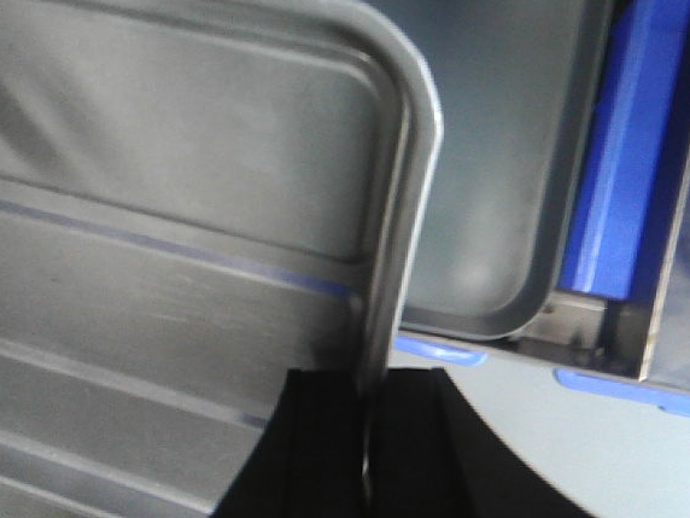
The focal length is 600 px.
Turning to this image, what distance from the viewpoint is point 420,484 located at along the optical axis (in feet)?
0.264

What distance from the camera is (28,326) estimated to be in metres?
0.160

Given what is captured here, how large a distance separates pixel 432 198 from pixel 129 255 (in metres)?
0.184

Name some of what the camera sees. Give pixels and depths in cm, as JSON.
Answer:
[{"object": "tray", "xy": [179, 182], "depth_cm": 13.8}]

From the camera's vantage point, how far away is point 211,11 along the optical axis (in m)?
0.119

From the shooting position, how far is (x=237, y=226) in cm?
13.6

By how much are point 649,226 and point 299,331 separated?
21.7 cm

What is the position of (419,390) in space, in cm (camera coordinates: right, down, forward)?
(1.3, 2.2, 10.3)

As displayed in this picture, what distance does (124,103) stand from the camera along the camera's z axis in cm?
13.6

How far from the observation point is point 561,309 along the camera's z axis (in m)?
0.316

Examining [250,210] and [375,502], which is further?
[250,210]

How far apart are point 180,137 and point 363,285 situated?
54 mm

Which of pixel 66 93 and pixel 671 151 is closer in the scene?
pixel 66 93

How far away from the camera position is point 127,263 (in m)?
0.146

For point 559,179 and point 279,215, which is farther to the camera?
point 559,179

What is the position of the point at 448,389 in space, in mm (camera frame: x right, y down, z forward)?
(17, 22, 102)

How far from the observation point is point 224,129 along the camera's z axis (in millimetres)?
131

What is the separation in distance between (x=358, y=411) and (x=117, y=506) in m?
0.101
